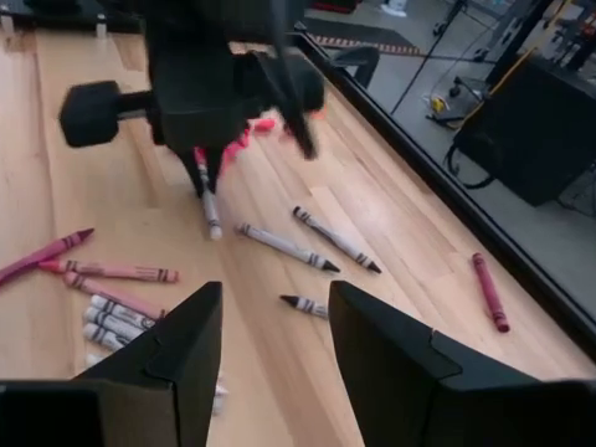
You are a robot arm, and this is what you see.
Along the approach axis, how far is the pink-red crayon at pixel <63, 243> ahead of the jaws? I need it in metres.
0.162 metres

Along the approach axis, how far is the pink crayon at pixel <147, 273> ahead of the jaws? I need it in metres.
0.155 metres

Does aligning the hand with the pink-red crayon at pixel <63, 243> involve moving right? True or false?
false

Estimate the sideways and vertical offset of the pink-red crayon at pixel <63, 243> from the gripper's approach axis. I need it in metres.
0.136 metres left, then 0.055 metres down

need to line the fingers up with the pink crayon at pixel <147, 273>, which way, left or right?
left

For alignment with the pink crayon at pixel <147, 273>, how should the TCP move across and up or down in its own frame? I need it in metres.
0.078 metres left, then 0.075 metres down

